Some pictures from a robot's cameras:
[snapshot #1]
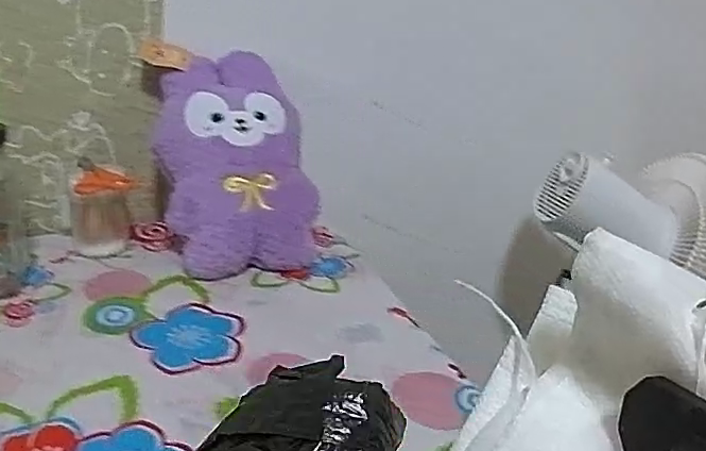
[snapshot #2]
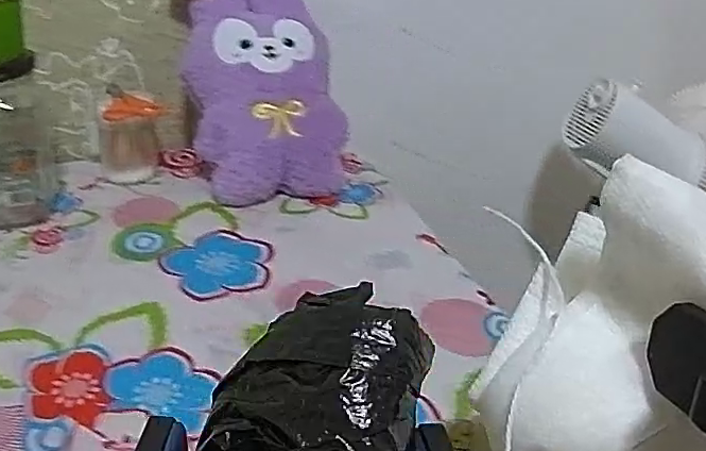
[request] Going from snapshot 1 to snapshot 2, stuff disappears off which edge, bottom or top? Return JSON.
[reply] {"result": "top"}
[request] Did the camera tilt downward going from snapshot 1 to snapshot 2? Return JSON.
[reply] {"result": "yes"}
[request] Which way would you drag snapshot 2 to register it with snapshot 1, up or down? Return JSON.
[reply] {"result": "down"}
